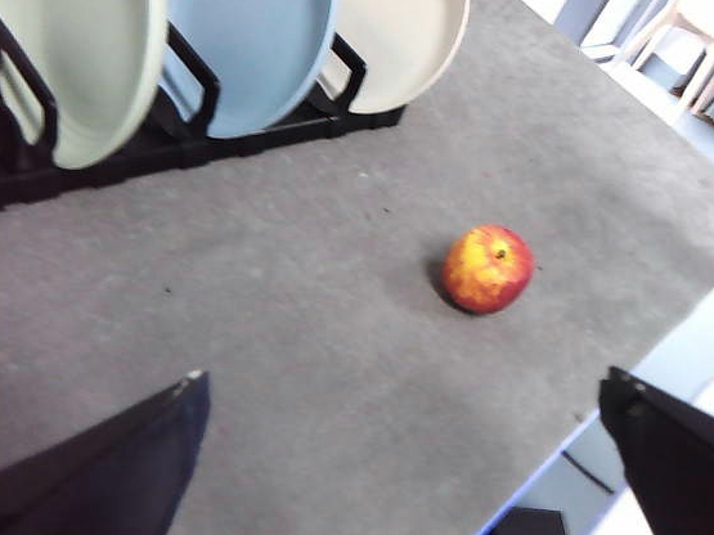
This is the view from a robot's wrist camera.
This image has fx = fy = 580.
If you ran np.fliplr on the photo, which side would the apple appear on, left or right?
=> left
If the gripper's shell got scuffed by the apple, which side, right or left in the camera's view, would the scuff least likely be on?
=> left
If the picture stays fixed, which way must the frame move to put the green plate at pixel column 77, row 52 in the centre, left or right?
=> left
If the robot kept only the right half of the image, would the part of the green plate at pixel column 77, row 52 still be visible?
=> no
